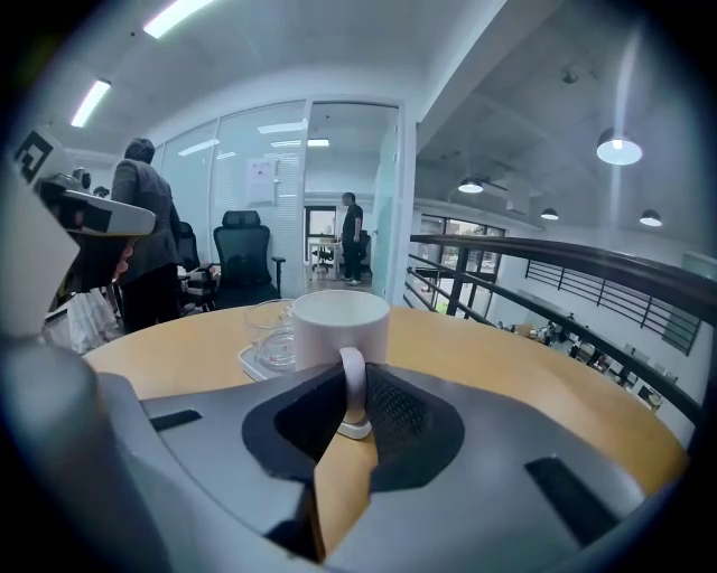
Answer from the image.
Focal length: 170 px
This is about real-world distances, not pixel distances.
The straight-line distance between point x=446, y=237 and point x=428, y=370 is one hundred eight centimetres.
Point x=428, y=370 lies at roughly twenty-one centimetres from the camera.
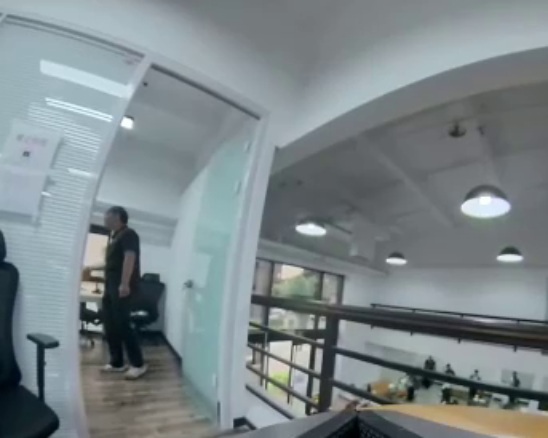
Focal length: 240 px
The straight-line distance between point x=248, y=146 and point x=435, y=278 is five hundred thirty-six centimetres.
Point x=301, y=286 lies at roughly five hundred fifty-nine centimetres from the camera.
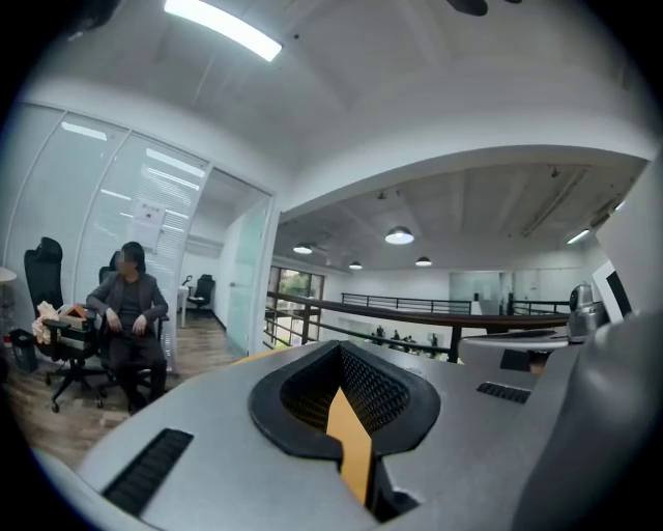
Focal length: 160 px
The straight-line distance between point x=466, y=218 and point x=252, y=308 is five hundred seventy-three centimetres.
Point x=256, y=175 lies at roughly one hundred seventy-five centimetres from the camera.
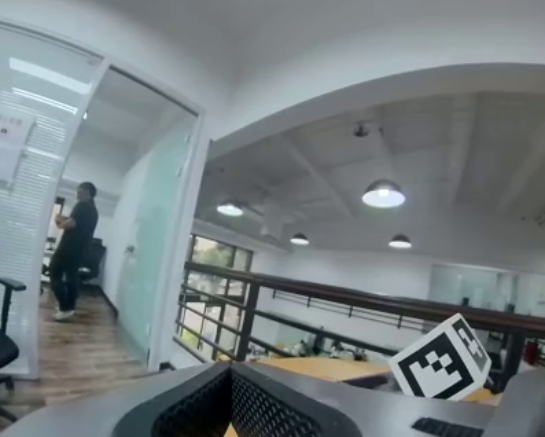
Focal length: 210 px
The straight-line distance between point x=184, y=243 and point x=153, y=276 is thirty-eight centimetres.
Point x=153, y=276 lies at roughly one hundred forty-five centimetres from the camera.
